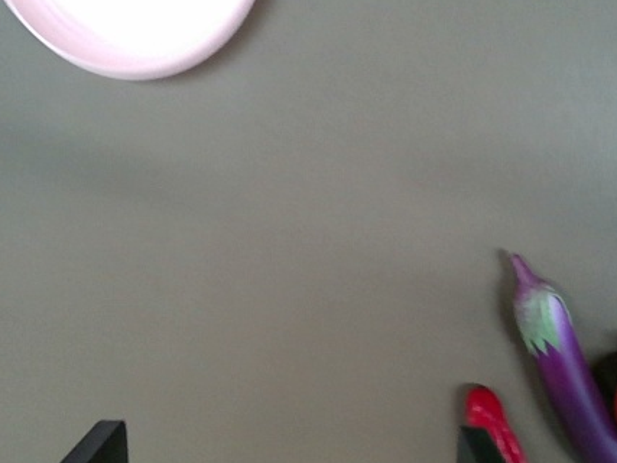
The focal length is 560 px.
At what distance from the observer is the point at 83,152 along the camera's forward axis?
450mm

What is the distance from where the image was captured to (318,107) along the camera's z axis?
1.380 ft

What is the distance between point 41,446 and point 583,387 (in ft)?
1.585

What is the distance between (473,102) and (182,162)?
0.225 m

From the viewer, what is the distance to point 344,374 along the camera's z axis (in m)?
0.475

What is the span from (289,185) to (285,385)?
0.175 m

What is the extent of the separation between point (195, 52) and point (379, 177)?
0.528 ft

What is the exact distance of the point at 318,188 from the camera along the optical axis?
0.436 m

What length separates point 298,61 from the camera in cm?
41.4

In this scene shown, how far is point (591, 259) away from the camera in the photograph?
42.7cm

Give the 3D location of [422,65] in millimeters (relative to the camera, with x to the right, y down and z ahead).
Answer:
(83, -120, 405)

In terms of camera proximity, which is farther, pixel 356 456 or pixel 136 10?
pixel 356 456

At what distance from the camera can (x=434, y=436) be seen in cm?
48.1

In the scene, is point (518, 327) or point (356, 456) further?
point (356, 456)

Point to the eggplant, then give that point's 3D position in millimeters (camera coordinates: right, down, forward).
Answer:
(577, 376), at (206, 111, 418)

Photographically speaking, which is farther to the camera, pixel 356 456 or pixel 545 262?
pixel 356 456

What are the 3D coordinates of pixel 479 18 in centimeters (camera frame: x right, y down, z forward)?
(12.0, -15.0, 39.3)

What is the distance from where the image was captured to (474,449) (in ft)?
0.431
